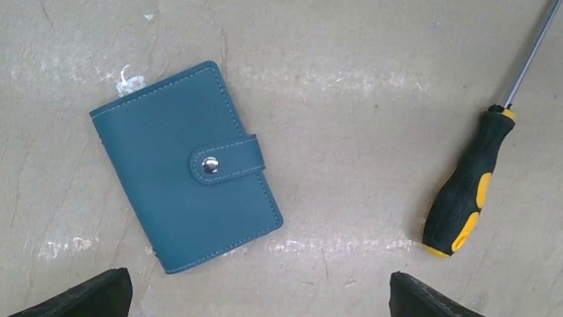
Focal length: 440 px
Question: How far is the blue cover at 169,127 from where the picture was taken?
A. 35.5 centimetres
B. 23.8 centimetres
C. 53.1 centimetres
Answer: B.

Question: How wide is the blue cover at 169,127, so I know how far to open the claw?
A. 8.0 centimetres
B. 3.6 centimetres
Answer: A.

